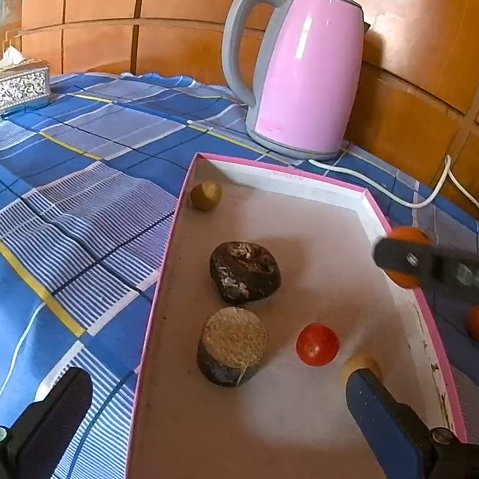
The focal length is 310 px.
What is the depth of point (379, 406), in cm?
7.9
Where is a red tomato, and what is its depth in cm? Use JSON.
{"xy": [316, 344], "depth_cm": 16.4}
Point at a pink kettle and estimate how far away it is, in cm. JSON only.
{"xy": [301, 68], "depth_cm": 29.8}
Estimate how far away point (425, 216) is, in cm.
36.0
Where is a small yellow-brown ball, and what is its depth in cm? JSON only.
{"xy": [206, 194], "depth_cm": 24.8}
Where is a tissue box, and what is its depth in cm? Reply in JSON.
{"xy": [8, 93], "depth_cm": 38.1}
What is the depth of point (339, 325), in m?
0.202
